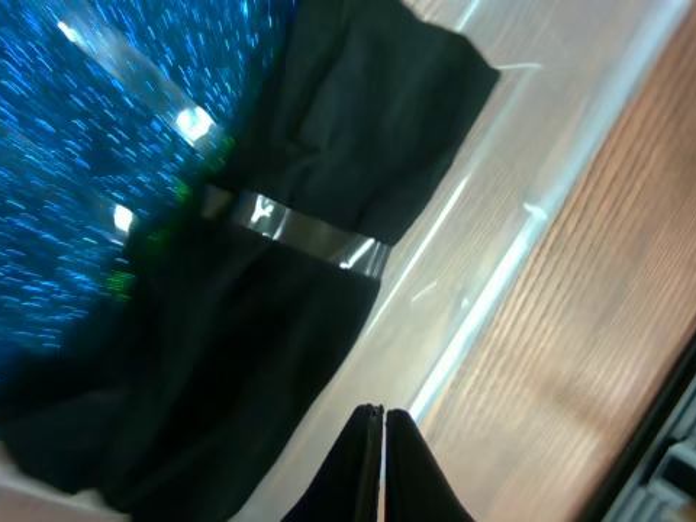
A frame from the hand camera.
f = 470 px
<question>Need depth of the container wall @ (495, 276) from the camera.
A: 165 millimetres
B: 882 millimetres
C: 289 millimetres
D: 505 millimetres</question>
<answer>C</answer>
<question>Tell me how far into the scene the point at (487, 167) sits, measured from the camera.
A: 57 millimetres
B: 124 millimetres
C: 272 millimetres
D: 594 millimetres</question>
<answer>C</answer>
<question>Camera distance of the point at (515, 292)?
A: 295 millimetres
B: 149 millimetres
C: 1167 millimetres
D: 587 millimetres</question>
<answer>A</answer>
